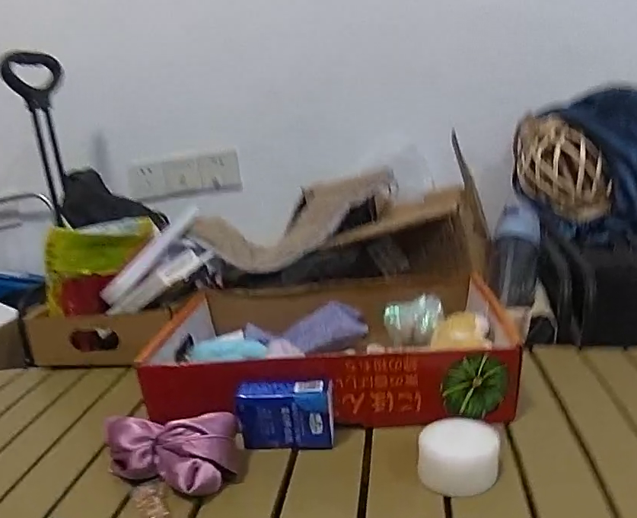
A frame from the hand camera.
> Which one is more distant from the lens: point <567, 270> or point <442, 410>?
point <567, 270>
> I need to know which is nearer the camera, the red box at <386, 403> or point <359, 85>.
red box at <386, 403>
> how far away is point <254, 441> from the camera in this shot
(Unit: inches) Leave out the unit.
17.0
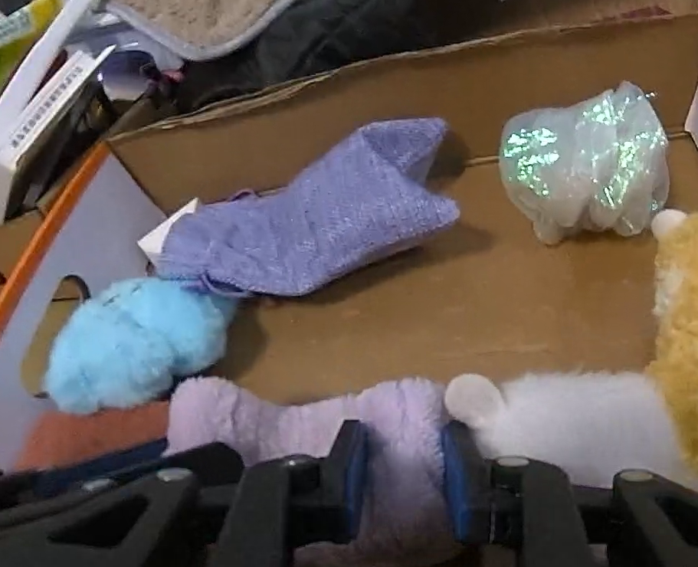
> I need to know which is nearer the camera, point <288, 379> or point <469, 29>.
point <288, 379>
> how far away is the blue fluffy toy at <134, 349> from the camera in this shot
(Unit: inches) Leave out the unit.
8.3
